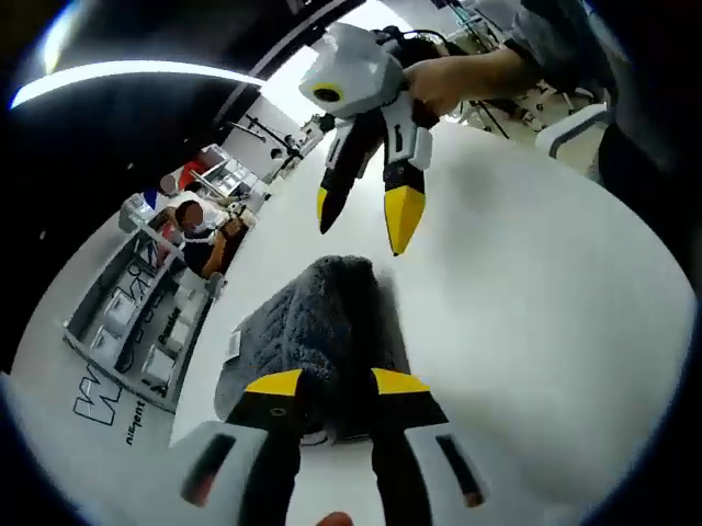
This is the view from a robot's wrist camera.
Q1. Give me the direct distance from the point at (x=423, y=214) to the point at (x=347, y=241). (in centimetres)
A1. 12.7 centimetres.

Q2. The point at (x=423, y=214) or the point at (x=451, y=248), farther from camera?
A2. The point at (x=423, y=214).

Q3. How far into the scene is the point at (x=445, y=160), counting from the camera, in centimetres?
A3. 26.9 centimetres.

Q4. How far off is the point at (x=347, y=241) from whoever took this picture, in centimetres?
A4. 33.5 centimetres.

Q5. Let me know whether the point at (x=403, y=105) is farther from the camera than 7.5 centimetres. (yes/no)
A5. Yes.

